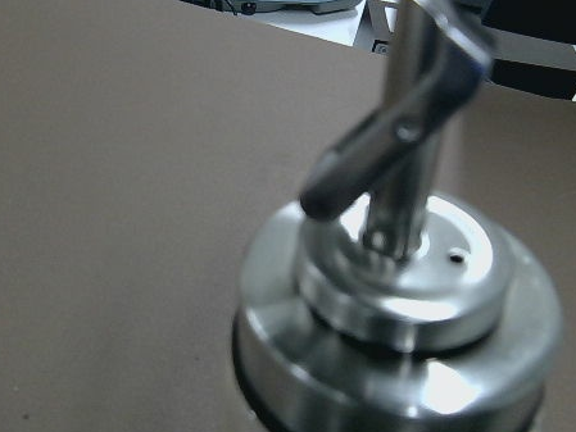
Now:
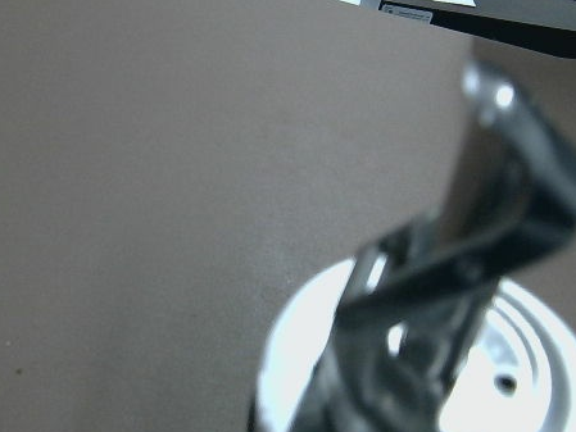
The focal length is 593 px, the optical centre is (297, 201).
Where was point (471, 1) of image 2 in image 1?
hidden
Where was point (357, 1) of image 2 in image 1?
[350, 42]
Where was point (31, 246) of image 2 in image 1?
[35, 289]
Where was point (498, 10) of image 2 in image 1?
hidden
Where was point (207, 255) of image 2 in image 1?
[206, 297]
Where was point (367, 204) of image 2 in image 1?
hidden
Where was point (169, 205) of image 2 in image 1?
[170, 247]
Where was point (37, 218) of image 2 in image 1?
[41, 260]
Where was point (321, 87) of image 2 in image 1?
[316, 128]
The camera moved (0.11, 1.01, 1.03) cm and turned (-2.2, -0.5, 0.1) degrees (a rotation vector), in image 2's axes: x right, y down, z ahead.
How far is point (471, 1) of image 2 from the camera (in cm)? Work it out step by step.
Match in image 1: hidden, so can't triangulate
Depth: about 57.7 cm
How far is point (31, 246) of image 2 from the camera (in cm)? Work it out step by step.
Match in image 1: (35, 289)
Lens distortion: small
With the camera's turn undone = (35, 289) rotated by (2.2, 0.5, -0.1) degrees = (43, 266)
Disparity in y = 266 - 246 = 20 px
Pixels from centre = 266 - 201 = 65 px
Depth = (focal length * move down - pixels from centre * move ahead) / disparity = (593 * 1.01 - 65 * 1.03) / 20 = (598.93 - 66.95) / 20 = 531.98 / 20 = 26.6 cm
